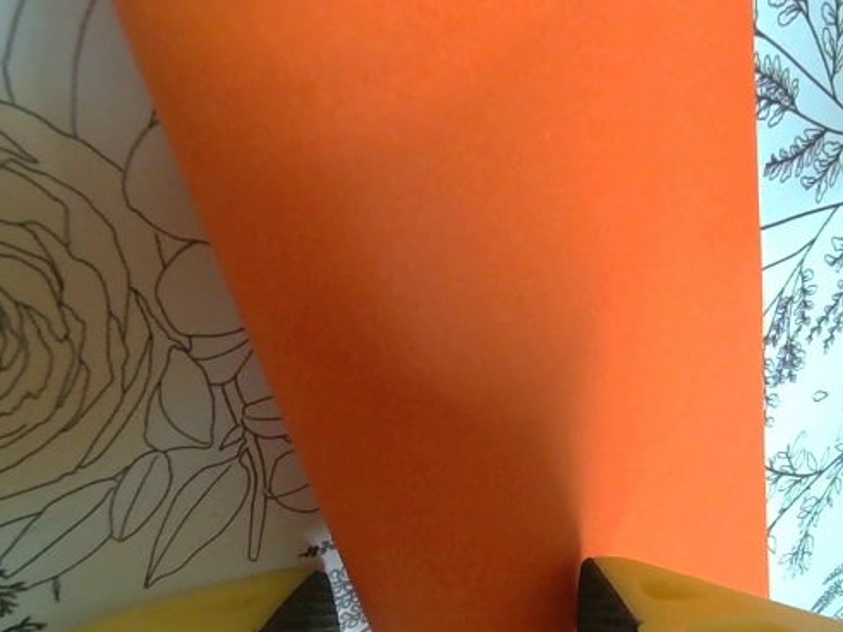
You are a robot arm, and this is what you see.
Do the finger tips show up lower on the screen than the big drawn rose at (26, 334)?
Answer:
yes
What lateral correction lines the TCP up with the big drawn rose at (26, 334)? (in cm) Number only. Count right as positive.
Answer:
-4.2
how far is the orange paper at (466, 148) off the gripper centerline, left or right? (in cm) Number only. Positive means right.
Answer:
0.2
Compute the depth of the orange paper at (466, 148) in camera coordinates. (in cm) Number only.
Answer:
7.8
